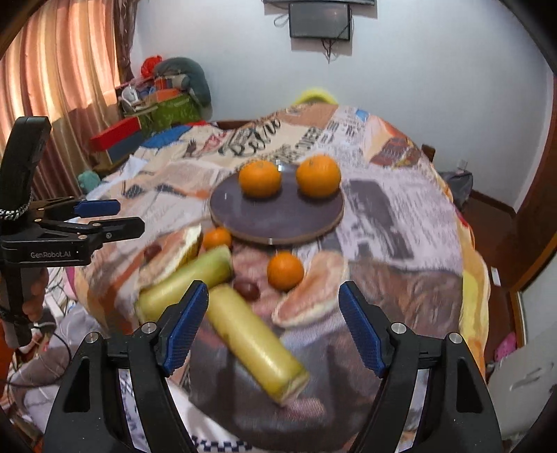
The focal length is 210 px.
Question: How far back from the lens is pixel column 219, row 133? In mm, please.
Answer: Pixel column 219, row 133 sits about 525 mm away.

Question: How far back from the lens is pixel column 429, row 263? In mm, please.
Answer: Pixel column 429, row 263 sits about 238 mm away.

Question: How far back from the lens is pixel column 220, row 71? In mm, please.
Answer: Pixel column 220, row 71 sits about 1330 mm away.

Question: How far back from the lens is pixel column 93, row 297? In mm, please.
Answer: Pixel column 93, row 297 sits about 205 mm away.

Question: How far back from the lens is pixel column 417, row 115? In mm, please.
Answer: Pixel column 417, row 115 sits about 1103 mm away.

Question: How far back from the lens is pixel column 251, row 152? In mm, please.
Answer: Pixel column 251, row 152 sits about 490 mm away.

